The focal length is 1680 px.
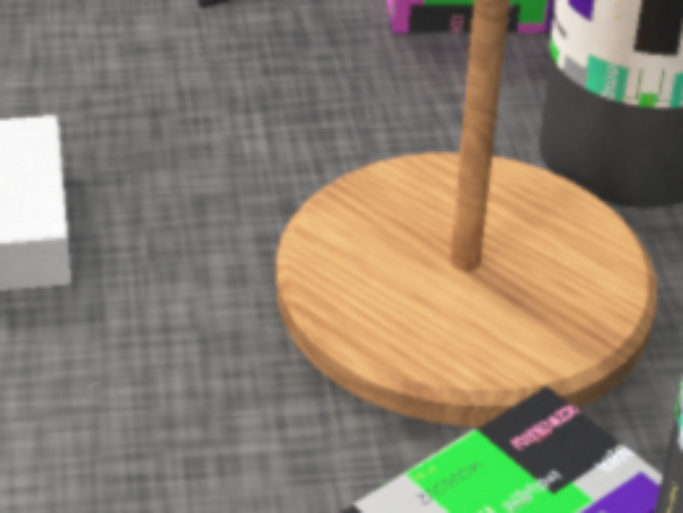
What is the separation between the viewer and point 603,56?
0.521 m

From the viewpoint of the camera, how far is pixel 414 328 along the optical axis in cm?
48.5

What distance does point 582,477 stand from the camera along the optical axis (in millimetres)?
415

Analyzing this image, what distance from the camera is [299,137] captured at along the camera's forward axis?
57.4 cm

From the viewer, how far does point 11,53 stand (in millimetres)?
607

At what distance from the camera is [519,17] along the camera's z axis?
62.2 centimetres
